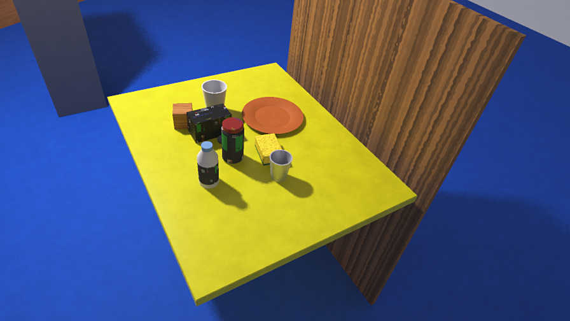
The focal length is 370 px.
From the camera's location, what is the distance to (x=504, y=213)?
2164 mm

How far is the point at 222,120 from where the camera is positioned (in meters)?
1.186

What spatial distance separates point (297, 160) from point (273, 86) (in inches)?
16.90

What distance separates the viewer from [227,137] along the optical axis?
1.065 meters

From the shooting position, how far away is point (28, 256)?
66.15 inches

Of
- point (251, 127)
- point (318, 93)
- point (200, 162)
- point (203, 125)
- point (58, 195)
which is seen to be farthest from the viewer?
point (58, 195)

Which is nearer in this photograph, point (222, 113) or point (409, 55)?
point (409, 55)

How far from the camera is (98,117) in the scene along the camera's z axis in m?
2.438

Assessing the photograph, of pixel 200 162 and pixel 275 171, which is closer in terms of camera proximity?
pixel 200 162

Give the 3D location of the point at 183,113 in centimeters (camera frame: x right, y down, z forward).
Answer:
(-33.0, -15.4, 120.0)

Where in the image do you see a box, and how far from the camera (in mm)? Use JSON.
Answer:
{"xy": [207, 122], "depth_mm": 1160}

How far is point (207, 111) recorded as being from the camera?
1191 mm

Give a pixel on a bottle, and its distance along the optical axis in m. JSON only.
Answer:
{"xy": [208, 166], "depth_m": 0.998}

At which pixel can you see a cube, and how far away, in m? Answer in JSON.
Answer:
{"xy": [180, 114], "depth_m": 1.197}

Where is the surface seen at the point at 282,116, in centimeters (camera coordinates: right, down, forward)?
(-1.0, -16.0, 133.8)

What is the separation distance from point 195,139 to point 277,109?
34.2cm

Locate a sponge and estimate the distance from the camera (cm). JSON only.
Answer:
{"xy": [266, 146], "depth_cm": 115.4}

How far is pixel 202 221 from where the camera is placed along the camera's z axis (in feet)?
3.187

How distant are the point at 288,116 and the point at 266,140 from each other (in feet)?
0.672

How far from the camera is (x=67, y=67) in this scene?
2233 millimetres

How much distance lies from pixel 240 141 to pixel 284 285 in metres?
0.889
